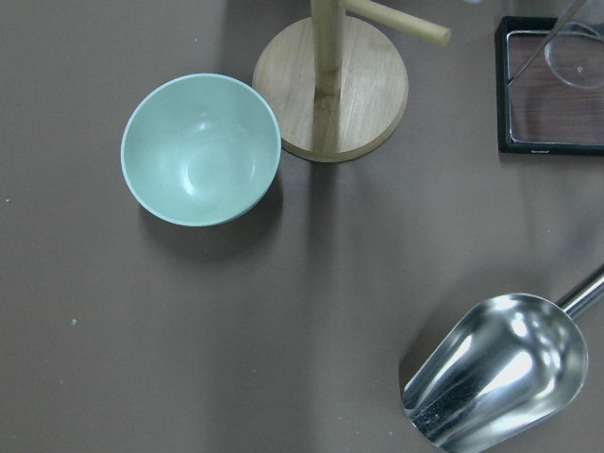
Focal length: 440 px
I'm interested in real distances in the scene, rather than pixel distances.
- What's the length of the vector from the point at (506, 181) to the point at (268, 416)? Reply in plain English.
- Best guess: 301 millimetres.
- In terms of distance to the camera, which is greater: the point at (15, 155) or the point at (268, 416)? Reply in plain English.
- The point at (15, 155) lies farther out.
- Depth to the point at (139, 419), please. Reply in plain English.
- About 378 millimetres from the camera.
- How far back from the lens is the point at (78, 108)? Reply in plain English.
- Looks like 440 millimetres.
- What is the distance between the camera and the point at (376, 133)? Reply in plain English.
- Around 409 millimetres.
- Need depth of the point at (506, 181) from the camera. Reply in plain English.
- That's 405 millimetres.
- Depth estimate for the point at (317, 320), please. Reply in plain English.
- 388 millimetres.
